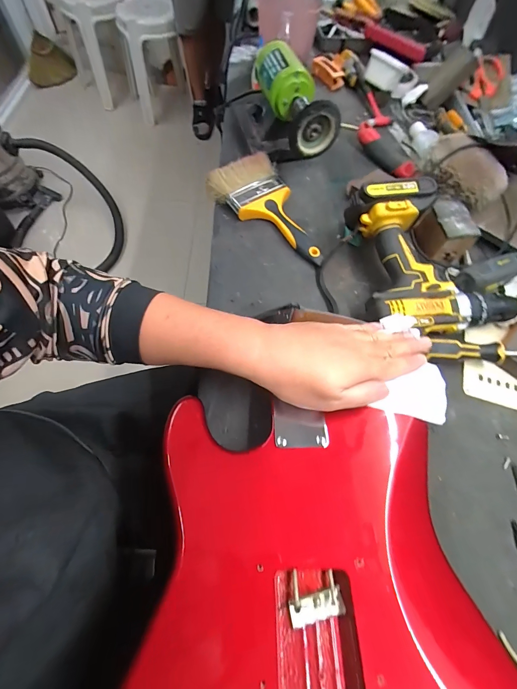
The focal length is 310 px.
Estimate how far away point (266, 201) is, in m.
0.468
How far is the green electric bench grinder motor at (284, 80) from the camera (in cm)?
51.6
